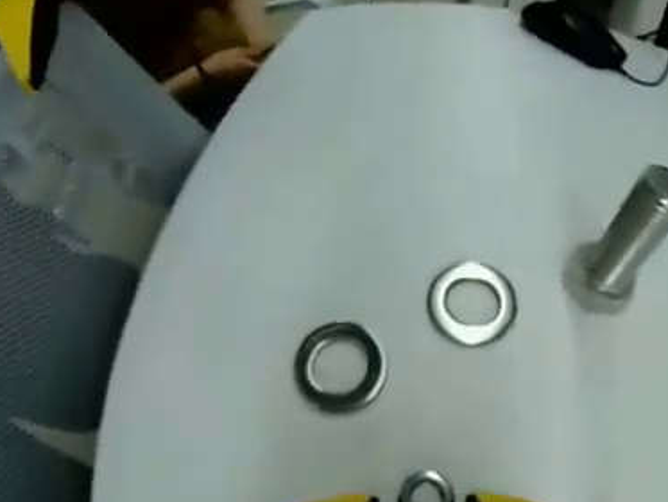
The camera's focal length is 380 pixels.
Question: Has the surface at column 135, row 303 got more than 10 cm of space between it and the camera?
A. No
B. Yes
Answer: B. Yes

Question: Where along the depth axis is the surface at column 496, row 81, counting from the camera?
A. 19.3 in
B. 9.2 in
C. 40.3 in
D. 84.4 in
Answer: B. 9.2 in

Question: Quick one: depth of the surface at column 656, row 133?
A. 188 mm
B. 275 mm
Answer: A. 188 mm

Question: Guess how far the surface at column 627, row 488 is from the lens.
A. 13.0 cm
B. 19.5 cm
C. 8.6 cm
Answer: C. 8.6 cm

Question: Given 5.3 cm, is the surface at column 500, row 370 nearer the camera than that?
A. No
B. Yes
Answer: A. No

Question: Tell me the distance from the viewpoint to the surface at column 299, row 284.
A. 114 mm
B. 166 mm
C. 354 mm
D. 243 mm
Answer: B. 166 mm

